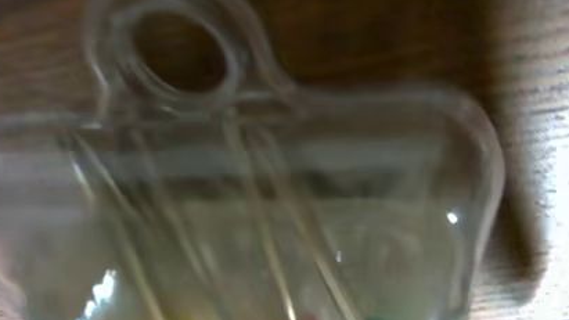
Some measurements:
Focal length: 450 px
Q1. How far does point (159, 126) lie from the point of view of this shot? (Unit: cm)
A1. Judging by eye, point (159, 126) is 8.5 cm from the camera.

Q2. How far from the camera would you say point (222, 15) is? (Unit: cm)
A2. The estimated depth of point (222, 15) from the camera is 7.5 cm.

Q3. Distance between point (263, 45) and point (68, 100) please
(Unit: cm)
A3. The Euclidean distance from point (263, 45) to point (68, 100) measures 3.8 cm.

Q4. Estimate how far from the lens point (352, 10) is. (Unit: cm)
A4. The distance from the camera to point (352, 10) is 7.2 cm.

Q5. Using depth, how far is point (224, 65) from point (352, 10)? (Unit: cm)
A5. The direct distance between point (224, 65) and point (352, 10) works out to 2.4 cm.

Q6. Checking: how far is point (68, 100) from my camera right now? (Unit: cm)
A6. The depth of point (68, 100) is 8.6 cm.

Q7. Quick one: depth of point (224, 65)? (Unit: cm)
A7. The camera's distance to point (224, 65) comes out to 8.0 cm.

